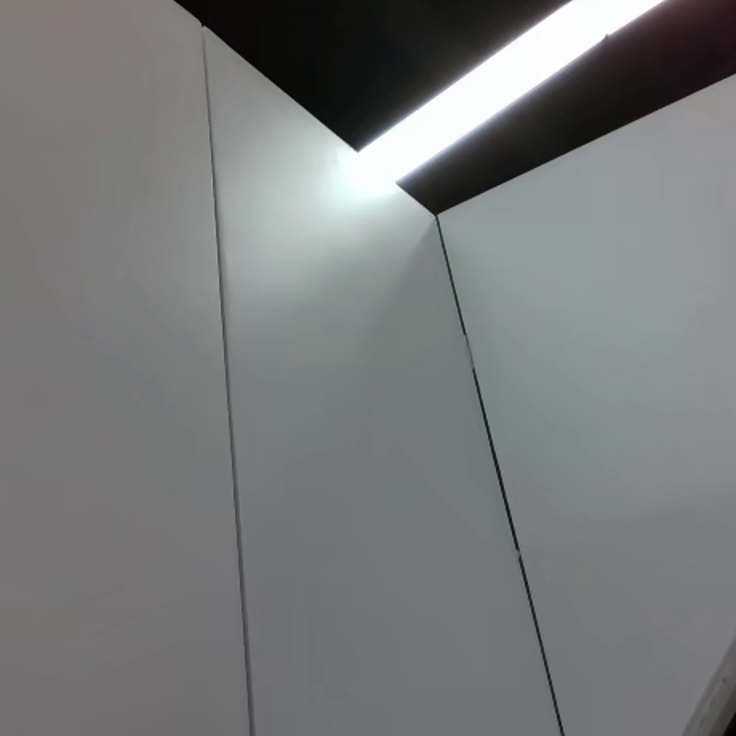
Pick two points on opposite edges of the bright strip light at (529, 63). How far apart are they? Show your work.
Real size ≈ 12.6 cm
Edges: (514, 41), (541, 82)
Size in pixels = √((541 - 514)² + (82 - 41)²) = 49 px
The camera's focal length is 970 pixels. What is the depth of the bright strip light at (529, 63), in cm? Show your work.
Distance from the camera = focal length × real size / size in pixels = 970 × 12.6 / 49 = 249.4 cm
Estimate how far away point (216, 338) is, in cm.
70.8
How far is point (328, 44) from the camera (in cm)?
298.3
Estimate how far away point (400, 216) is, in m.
1.135
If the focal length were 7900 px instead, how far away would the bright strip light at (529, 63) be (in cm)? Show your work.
Distance from the camera = focal length × real size / size in pixels = 7900 × 12.6 / 49 = 2031.4 cm
